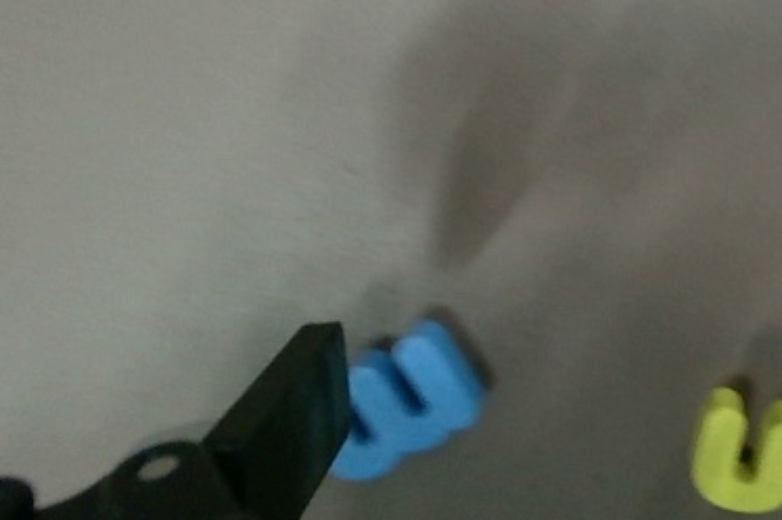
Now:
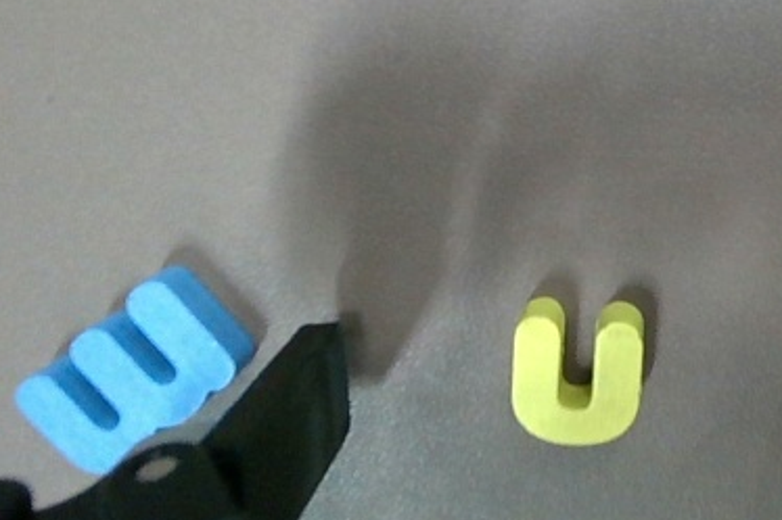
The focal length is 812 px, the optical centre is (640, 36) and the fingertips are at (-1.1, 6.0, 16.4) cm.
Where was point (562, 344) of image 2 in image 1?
[744, 432]
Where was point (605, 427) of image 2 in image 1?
[768, 498]
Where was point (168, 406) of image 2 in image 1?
[415, 435]
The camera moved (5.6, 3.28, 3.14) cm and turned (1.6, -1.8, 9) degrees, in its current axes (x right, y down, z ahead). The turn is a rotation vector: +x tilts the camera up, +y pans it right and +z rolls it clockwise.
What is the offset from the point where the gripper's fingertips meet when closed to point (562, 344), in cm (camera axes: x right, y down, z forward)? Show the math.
Match in image 1: (744, 432)
Lens distortion: small
With the camera's turn undone = (744, 432) rotated by (-1.6, 1.8, -9) degrees = (835, 439)
Parallax in x = 835 - 562 = 273 px
Pixels from centre = 835 - 640 = 195 px
Depth = (focal length * move right - pixels from centre * move ahead) / parallax = (812 * 5.6 - 195 * 3.14) / 273 = (4547.2 - 612.3) / 273 = 3934.9 / 273 = 14.4 cm
Right of the camera = (x - centre x) * depth / focal length = (562 - 640) * 14.4 / 812 = -1.4 cm
Down from the camera = (y - centre y) * depth / focal length = (344 - 36) * 14.4 / 812 = 5.5 cm
Offset = (right, down, depth) - fingertips = (-1.4, 5.5, 14.4) - (-1.1, 6.0, 16.4) = (-0.3, -0.5, -2.0) cm
Between the fingers? yes
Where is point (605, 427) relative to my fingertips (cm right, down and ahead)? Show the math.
Match in image 1: (768, 498)
Lens distortion: small
With the camera's turn undone = (768, 498) rotated by (-1.6, 1.8, -9) degrees = (871, 503)
Parallax in x = 871 - 605 = 266 px
Pixels from centre = 871 - 640 = 231 px
Depth = (focal length * move right - pixels from centre * move ahead) / parallax = (812 * 5.6 - 231 * 3.14) / 266 = (4547.2 - 725.34) / 266 = 3821.86 / 266 = 14.4 cm
Right of the camera = (x - centre x) * depth / focal length = (605 - 640) * 14.4 / 812 = -0.6 cm
Down from the camera = (y - centre y) * depth / focal length = (427 - 36) * 14.4 / 812 = 6.9 cm
Offset = (right, down, depth) - fingertips = (-0.6, 6.9, 14.4) - (-1.1, 6.0, 16.4) = (0.5, 0.9, -2.0) cm
Between the fingers? yes
